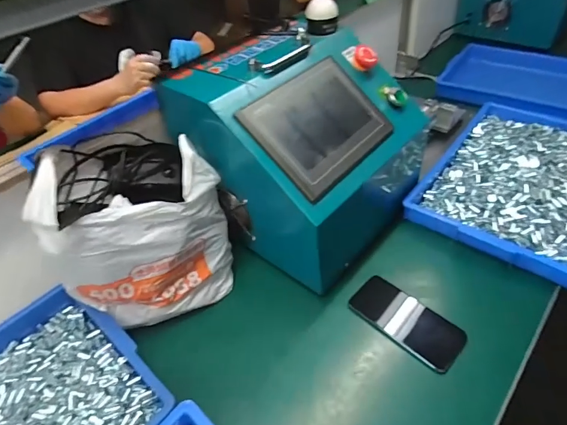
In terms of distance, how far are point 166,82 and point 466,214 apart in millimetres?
517

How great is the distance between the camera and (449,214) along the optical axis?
25.25 inches

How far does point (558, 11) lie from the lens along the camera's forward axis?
0.983 m

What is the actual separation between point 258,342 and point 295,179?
24.3cm

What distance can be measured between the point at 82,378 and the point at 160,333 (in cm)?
10.4

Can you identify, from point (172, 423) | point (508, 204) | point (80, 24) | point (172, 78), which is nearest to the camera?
point (172, 423)

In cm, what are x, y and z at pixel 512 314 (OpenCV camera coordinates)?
(35.8, 16.0, 57.2)

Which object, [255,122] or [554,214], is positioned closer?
[255,122]

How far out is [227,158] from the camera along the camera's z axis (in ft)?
1.825

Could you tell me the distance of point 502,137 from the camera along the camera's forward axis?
29.83 inches

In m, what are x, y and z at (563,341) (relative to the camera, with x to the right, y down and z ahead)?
(1.156, 0.535, 1.509)

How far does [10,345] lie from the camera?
54.8 cm

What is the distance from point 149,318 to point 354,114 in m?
0.412

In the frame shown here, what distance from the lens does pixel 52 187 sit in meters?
0.446

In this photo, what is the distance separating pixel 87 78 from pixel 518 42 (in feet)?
4.339

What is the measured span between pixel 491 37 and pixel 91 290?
1271 mm

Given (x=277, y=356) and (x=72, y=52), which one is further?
(x=72, y=52)

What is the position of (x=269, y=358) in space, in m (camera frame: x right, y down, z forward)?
(-0.019, 0.204, 0.525)

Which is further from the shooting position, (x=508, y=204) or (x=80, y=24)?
(x=80, y=24)

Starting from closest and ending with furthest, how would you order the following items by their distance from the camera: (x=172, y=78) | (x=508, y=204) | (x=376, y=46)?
1. (x=172, y=78)
2. (x=508, y=204)
3. (x=376, y=46)

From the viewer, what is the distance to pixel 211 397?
0.486m

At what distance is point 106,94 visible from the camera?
1062 mm

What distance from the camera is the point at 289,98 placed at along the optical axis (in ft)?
1.679
